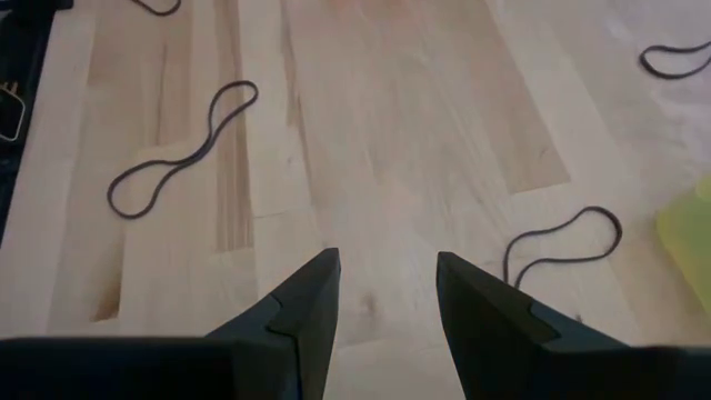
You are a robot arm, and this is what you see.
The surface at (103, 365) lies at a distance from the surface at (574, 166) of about 301 millimetres.
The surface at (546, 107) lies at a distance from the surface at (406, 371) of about 229 millimetres.
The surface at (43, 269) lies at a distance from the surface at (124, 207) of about 66 millimetres.
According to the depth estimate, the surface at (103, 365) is 35 millimetres from the camera.
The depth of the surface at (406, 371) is 217 millimetres.
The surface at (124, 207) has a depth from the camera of 269 millimetres.
